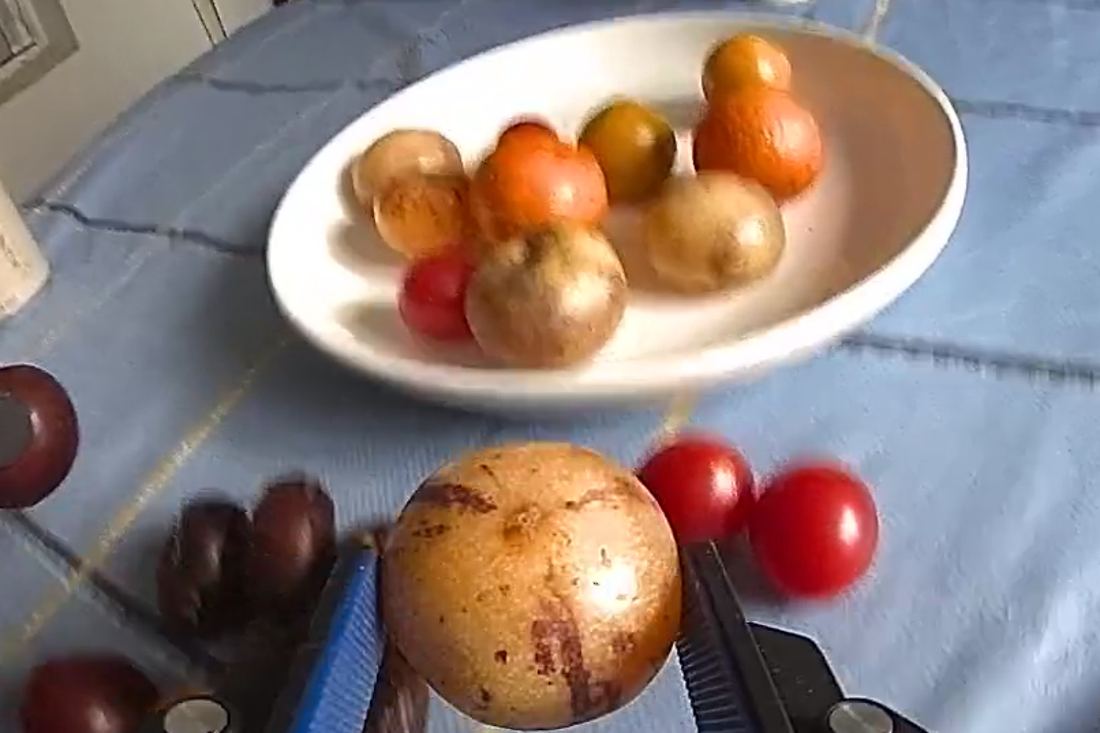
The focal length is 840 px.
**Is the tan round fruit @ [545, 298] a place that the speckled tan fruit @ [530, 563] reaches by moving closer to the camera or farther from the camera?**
farther

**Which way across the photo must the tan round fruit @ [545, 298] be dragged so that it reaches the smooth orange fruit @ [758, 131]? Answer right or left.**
right

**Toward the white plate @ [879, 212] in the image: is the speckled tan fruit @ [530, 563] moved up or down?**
up

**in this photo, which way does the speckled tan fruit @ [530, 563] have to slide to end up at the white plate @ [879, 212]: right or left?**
right

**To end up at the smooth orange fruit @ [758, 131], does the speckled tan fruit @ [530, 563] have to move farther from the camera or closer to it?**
farther

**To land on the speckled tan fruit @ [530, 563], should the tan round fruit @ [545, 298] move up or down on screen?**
down

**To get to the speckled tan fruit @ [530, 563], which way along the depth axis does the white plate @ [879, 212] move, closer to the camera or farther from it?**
closer

